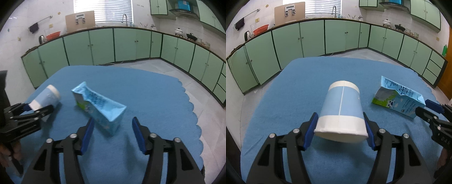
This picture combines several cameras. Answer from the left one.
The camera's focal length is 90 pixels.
> Please tell me whether pixel (117, 114) or pixel (55, 66) is farther from the camera.
pixel (55, 66)
> I want the one farther from the camera, pixel (145, 71) or the crumpled blue milk carton at pixel (98, 107).
pixel (145, 71)
> The crumpled blue milk carton at pixel (98, 107) from pixel (50, 123), distance? [centimetres] Roughly is fine.
14cm
> Judging from the image, how far is pixel (55, 66) from pixel (79, 40)? [centimetres] Roughly is fine.
59cm
